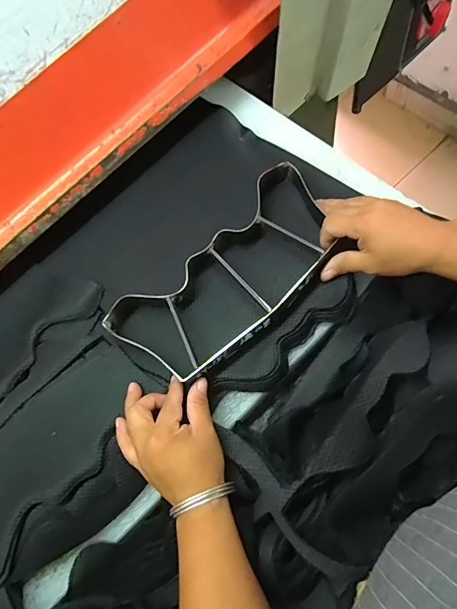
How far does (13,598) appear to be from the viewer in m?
0.384

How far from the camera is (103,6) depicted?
39.7cm

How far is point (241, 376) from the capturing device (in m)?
0.417

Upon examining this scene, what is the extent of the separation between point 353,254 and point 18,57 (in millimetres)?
371

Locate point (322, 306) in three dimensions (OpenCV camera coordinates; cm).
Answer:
(10.4, 0.3, 42.9)

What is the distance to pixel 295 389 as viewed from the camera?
0.444m

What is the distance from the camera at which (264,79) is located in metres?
0.661

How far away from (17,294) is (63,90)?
0.246 metres

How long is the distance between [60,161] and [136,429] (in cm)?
32.3

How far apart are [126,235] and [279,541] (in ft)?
1.277

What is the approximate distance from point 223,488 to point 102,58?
0.460 meters

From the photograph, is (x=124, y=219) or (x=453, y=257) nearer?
(x=453, y=257)

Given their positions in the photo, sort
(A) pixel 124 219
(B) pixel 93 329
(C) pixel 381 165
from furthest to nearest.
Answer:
(C) pixel 381 165, (A) pixel 124 219, (B) pixel 93 329

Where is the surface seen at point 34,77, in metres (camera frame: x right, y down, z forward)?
(-0.188, -0.220, 0.393)

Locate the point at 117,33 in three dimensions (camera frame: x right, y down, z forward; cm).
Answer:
(-11.5, -28.3, 42.4)

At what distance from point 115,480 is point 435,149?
1806 millimetres

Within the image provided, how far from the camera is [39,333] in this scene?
47.4cm

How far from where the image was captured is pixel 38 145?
1.448 ft

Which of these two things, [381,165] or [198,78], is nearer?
[198,78]

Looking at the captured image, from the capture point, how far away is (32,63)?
38.4 centimetres

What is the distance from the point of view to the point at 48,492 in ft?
1.329

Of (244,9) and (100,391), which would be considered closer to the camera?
(100,391)

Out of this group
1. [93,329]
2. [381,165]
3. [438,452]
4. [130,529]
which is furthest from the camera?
[381,165]
